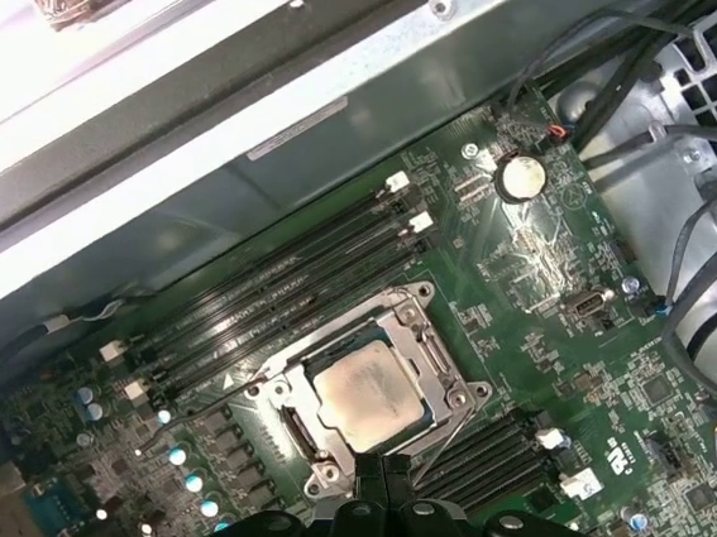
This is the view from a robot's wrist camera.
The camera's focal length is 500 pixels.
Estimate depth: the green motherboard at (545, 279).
24.1 centimetres

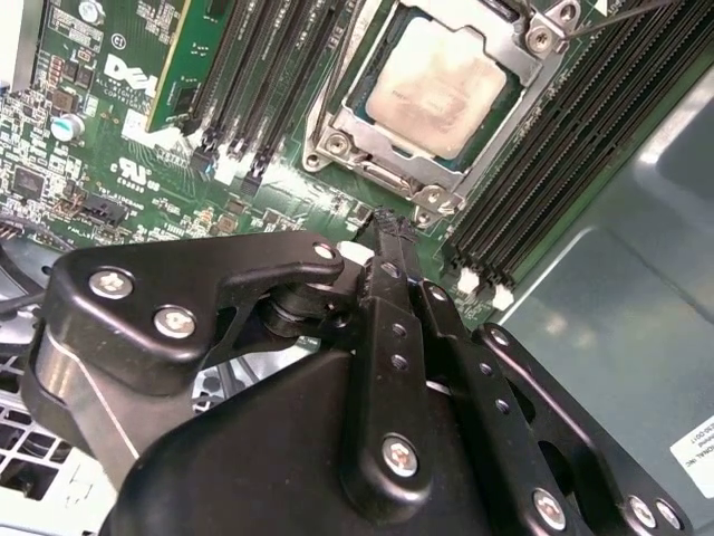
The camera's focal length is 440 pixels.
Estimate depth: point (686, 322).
14.2 centimetres

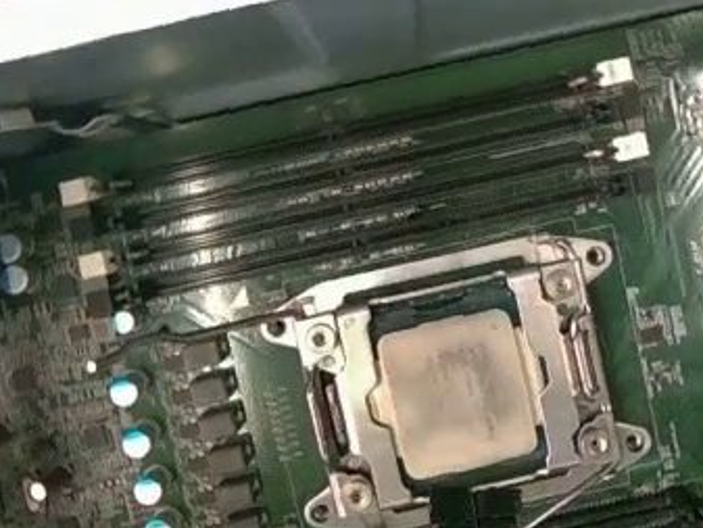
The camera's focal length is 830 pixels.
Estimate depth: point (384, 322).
23.6 centimetres

